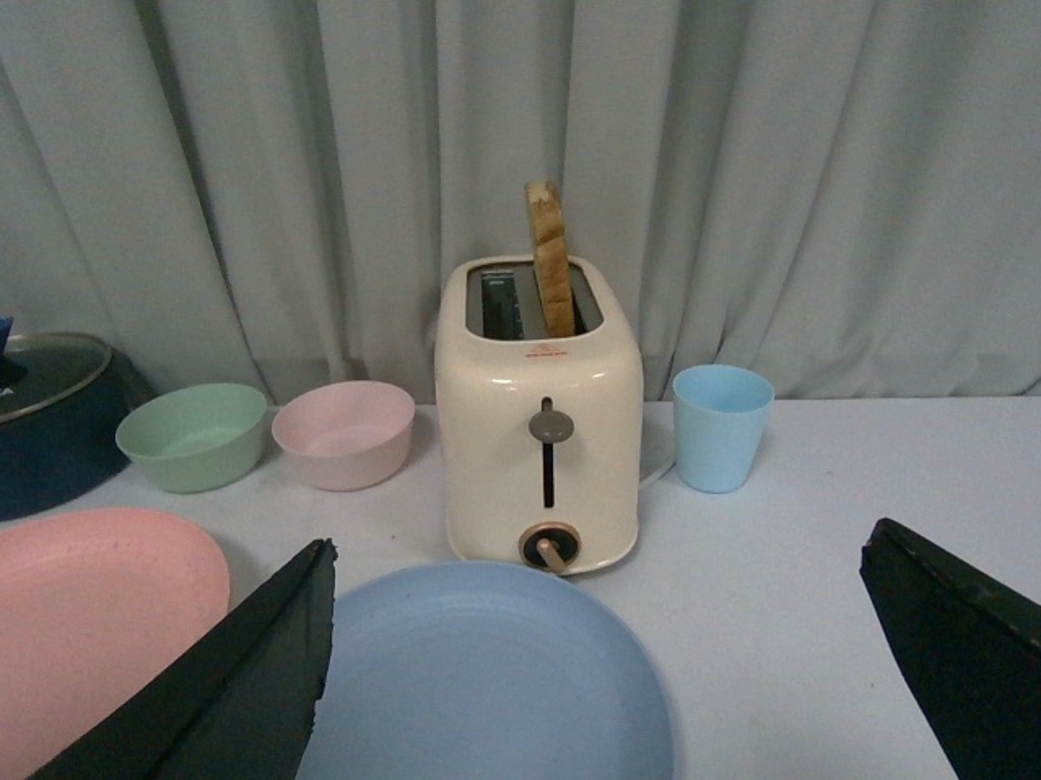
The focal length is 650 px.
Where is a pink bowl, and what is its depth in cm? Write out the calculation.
Pixel: (345, 434)
Edge pixels: (274, 435), (410, 435)
Size in pixels = 410 - 274 = 136 px
Physical size ~ 11.1 cm
Depth = focal length * physical size / size in pixels = 650 * 11.1 / 136 = 53.1 cm
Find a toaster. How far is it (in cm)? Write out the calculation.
Pixel: (540, 413)
Edge pixels: (438, 415), (641, 415)
Size in pixels = 641 - 438 = 203 px
Physical size ~ 12.3 cm
Depth = focal length * physical size / size in pixels = 650 * 12.3 / 203 = 39.4 cm
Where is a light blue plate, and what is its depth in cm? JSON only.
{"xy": [475, 670], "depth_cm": 37.3}
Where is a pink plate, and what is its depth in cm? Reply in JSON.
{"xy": [109, 592], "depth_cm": 43.1}
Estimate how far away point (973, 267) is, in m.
0.549
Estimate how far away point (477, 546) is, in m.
0.417
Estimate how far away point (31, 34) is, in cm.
43.9
